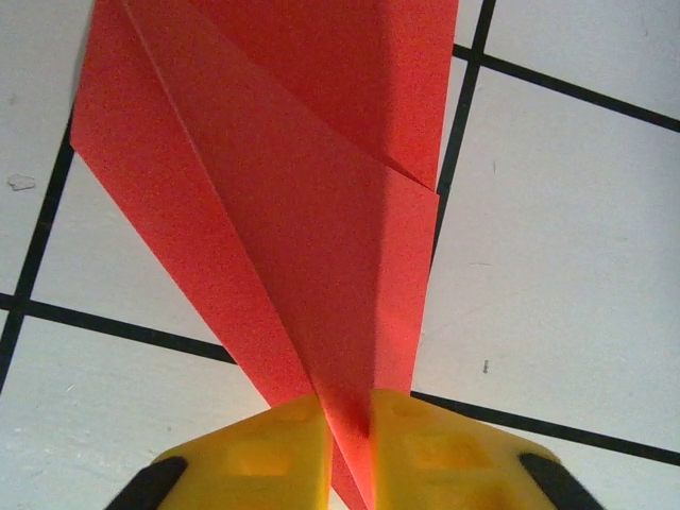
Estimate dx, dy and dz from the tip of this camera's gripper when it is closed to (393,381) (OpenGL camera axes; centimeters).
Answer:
(1.3, 0.1, -2.2)

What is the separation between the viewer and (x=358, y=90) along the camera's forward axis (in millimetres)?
115

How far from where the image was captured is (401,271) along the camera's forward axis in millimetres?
116

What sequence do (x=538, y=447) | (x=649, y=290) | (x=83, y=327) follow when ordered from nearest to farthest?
(x=538, y=447) → (x=83, y=327) → (x=649, y=290)

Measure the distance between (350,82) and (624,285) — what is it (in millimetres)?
101

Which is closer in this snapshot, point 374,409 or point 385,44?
point 374,409

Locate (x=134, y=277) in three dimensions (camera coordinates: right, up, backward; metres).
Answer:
(-0.053, -0.005, -0.109)

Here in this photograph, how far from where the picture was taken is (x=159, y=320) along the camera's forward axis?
0.109 metres

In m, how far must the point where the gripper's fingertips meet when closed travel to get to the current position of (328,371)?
0.020

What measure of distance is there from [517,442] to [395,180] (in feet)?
0.237

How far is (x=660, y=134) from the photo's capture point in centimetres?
12.9

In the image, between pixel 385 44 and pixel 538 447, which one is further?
pixel 385 44

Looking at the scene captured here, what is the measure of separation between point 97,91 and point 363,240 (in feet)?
0.262

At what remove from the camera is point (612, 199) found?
12.7 cm

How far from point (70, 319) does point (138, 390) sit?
2.5cm

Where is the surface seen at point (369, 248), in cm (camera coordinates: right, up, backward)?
(0.8, 0.3, -11.4)

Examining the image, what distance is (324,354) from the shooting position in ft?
0.369

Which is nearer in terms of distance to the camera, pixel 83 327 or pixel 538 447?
pixel 538 447

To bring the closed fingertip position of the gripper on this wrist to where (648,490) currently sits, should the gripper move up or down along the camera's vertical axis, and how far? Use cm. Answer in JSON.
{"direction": "down", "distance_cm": 3.5}

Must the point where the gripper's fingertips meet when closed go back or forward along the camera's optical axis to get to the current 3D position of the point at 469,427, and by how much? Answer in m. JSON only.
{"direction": "back", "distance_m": 0.022}

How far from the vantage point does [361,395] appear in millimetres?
111

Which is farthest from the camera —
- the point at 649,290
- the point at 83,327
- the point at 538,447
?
the point at 649,290

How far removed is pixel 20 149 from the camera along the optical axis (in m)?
0.106

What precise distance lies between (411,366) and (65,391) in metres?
0.091

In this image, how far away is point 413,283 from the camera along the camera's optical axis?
117 millimetres

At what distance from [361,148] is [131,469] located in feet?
0.341

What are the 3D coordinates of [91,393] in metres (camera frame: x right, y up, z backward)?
(-0.064, -0.034, -0.107)
